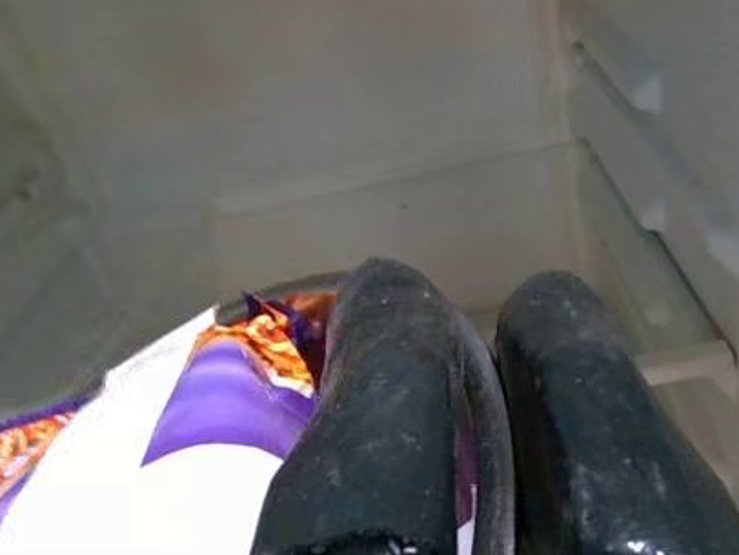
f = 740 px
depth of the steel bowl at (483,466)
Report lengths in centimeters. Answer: The steel bowl at (483,466) has a depth from the camera of 7.8 centimeters.
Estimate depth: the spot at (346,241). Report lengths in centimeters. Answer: From where the picture was taken, the spot at (346,241) is about 50.6 centimeters away.
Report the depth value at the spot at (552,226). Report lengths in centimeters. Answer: Measured from the camera, the spot at (552,226) is 49.6 centimeters away.
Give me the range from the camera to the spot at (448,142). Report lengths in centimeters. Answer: Measured from the camera, the spot at (448,142) is 46.8 centimeters away.
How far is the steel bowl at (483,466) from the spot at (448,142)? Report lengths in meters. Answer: A string stretched from the steel bowl at (483,466) to the spot at (448,142) would measure 0.406 meters.
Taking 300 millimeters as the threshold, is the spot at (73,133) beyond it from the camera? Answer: yes
